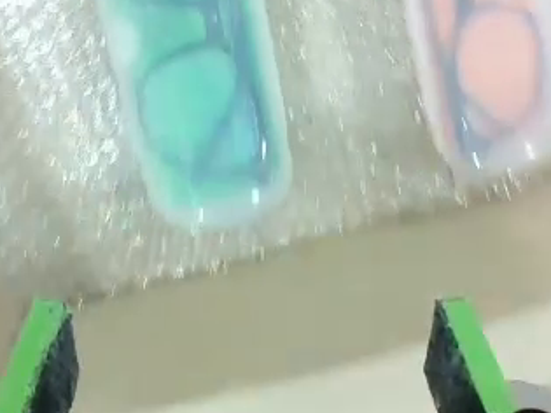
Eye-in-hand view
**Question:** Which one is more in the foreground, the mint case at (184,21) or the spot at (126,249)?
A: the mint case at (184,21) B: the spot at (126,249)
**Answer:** A

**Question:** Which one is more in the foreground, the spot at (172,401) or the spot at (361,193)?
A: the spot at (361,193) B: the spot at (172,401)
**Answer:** B

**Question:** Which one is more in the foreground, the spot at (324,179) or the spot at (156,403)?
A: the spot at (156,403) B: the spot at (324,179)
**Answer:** A

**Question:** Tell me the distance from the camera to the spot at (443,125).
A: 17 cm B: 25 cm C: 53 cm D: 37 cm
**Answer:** B

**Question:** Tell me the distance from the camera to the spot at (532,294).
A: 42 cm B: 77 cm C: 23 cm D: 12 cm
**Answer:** C

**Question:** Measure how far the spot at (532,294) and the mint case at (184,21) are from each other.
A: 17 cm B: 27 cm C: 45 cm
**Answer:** A

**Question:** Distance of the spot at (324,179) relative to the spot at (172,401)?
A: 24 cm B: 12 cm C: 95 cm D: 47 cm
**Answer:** B

